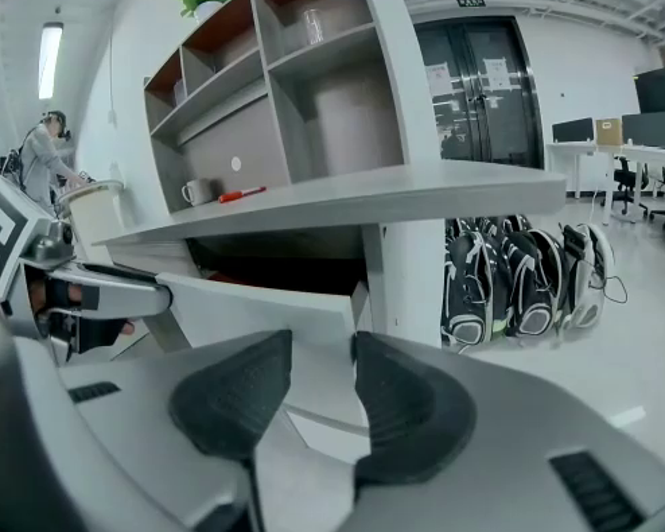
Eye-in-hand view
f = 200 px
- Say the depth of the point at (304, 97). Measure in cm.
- 41.9 centimetres.
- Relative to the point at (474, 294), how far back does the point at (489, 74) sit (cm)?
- Close to 97.3 centimetres.
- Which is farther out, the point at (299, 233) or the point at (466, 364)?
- The point at (299, 233) is deeper.
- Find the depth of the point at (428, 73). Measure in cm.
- 190.2 centimetres.
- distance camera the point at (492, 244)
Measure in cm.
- The point at (492, 244) sits about 64.8 centimetres away.
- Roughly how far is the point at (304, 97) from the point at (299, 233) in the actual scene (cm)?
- roughly 48.9 centimetres
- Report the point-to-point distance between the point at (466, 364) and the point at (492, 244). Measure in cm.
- About 80.1 centimetres apart.
